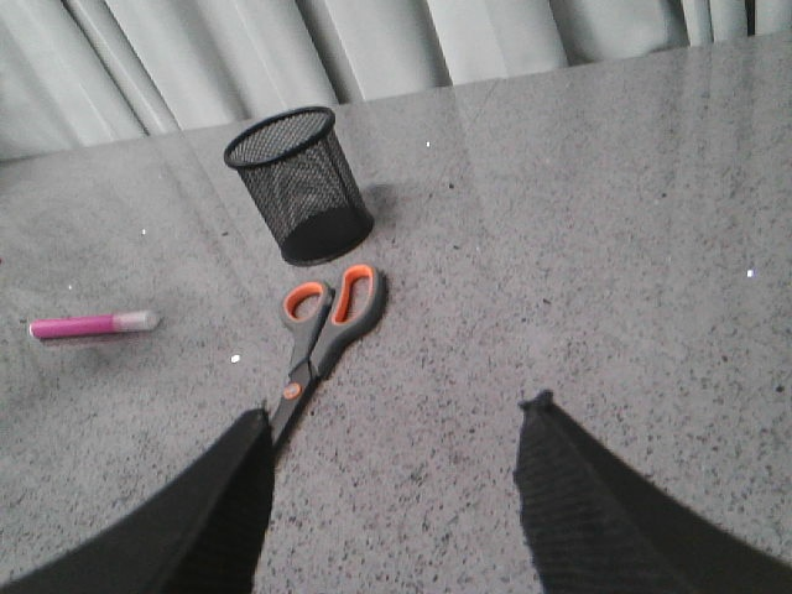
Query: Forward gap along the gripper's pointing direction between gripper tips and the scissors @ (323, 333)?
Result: 263 millimeters
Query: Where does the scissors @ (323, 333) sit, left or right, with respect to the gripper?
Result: Left
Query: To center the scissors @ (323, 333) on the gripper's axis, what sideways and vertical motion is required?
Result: Left: 48 millimeters and down: 99 millimeters
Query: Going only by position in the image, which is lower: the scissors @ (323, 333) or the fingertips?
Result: The fingertips
